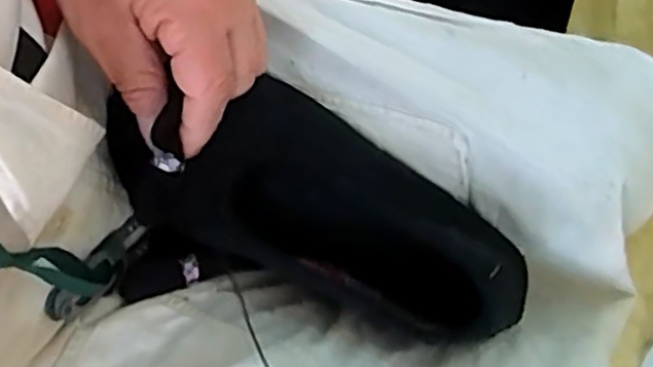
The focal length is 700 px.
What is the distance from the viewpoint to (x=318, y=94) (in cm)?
36.9

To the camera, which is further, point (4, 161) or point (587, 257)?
point (587, 257)

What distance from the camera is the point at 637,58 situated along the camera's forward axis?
1.265 ft

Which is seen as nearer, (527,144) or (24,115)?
(24,115)

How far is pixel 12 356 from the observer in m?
0.328

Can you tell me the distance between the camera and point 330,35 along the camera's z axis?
0.367m

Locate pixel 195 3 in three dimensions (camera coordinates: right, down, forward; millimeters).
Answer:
(-53, -73, 286)

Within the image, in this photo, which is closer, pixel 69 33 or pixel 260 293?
pixel 69 33

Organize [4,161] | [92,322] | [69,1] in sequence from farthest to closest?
1. [92,322]
2. [69,1]
3. [4,161]

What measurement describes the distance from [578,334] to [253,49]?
227mm

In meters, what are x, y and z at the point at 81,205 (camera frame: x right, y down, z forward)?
(-0.115, 0.010, 0.332)

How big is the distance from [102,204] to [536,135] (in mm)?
218

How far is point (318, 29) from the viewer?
369 mm

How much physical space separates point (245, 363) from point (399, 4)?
207 millimetres

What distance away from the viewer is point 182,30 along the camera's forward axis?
0.291 m

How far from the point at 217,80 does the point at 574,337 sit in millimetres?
231

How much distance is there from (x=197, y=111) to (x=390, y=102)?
105mm

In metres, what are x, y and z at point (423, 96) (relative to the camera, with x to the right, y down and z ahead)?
(0.050, -0.045, 0.361)

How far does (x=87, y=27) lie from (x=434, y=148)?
0.175 metres

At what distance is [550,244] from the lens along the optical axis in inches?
14.90

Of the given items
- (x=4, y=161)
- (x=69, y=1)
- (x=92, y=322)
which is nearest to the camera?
(x=4, y=161)

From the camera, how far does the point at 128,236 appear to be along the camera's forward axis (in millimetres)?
366

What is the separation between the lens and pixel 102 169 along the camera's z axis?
1.124 ft
